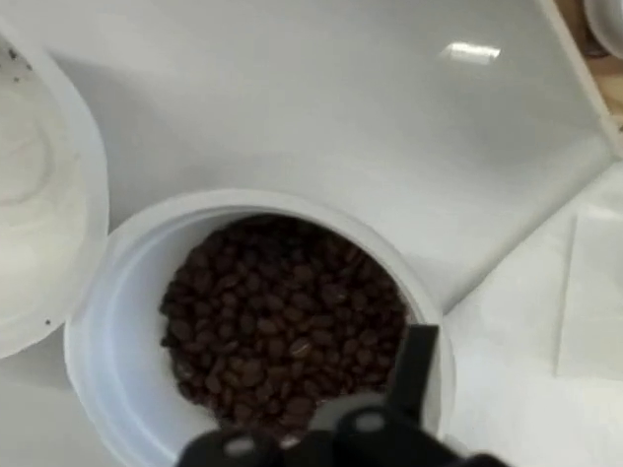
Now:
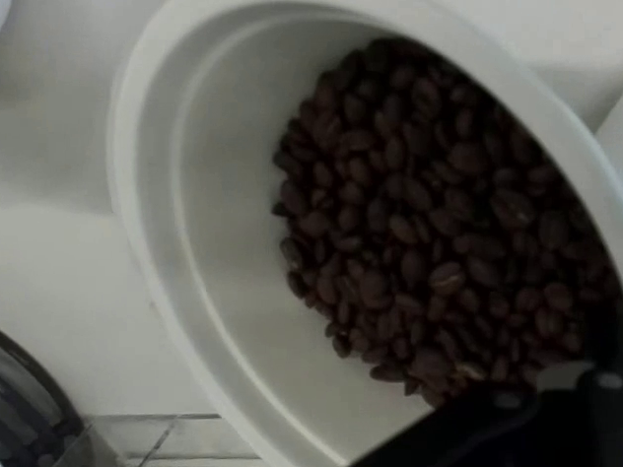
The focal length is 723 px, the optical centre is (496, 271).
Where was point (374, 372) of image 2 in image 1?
out of view
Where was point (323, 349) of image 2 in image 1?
hidden
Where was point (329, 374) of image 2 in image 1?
out of view
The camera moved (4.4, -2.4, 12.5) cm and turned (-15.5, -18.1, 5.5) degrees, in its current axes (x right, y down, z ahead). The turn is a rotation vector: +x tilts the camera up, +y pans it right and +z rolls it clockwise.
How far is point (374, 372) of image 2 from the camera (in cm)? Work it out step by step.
Match in image 1: out of view, so can't triangulate
Depth ≈ 21.0 cm
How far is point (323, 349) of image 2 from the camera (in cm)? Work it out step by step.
Match in image 1: hidden, so can't triangulate
Depth ≈ 21.4 cm
